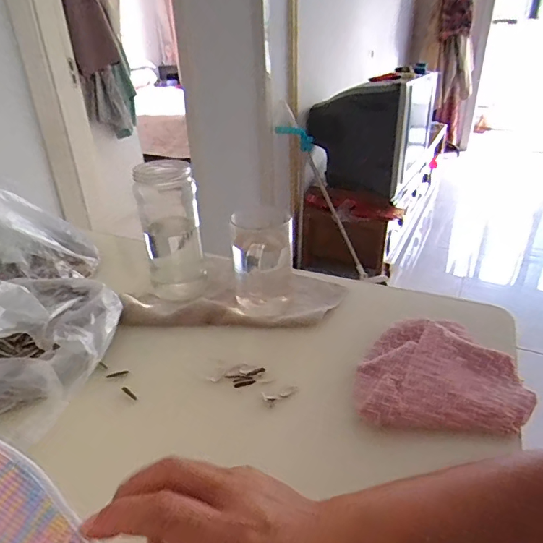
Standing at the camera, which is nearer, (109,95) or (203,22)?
(203,22)

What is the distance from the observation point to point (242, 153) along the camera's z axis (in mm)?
2007

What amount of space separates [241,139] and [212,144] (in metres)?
0.162

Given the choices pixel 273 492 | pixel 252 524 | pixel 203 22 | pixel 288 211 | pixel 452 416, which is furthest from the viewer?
pixel 288 211

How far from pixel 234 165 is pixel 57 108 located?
1.023 meters

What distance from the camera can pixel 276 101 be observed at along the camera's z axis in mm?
1765

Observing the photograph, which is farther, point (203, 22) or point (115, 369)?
point (203, 22)

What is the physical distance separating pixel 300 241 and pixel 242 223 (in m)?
0.392

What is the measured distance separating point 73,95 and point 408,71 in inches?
67.90

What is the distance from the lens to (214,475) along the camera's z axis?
23.3cm

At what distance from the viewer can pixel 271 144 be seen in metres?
1.906

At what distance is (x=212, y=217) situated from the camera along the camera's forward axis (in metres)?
2.346

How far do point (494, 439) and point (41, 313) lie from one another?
1.533 ft

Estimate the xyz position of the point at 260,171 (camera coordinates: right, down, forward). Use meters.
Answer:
(-0.052, -0.473, 2.030)

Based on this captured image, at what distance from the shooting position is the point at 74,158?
2.444 metres

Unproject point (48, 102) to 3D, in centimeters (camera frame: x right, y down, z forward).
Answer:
(-115.0, -87.1, 220.4)

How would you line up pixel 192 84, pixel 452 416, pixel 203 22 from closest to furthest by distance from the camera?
pixel 452 416
pixel 203 22
pixel 192 84

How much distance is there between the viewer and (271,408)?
1.441 feet

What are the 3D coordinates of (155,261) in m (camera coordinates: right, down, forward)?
(-0.163, -0.014, 0.606)

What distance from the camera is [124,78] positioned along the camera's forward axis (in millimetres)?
2504

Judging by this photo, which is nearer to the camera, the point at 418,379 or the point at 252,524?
the point at 252,524

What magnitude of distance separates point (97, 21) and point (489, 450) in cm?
245.5

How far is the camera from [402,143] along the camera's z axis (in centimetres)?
208.3
